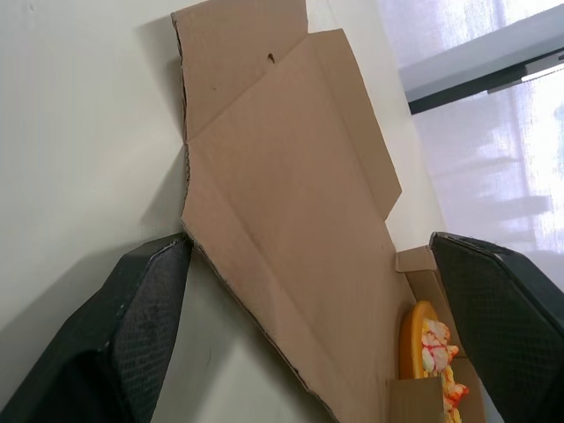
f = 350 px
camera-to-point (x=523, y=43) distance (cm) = 80.2
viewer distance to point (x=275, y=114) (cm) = 16.0
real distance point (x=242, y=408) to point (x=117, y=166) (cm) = 7.8
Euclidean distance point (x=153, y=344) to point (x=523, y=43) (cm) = 102.0
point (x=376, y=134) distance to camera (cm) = 29.2
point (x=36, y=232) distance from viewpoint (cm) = 7.2
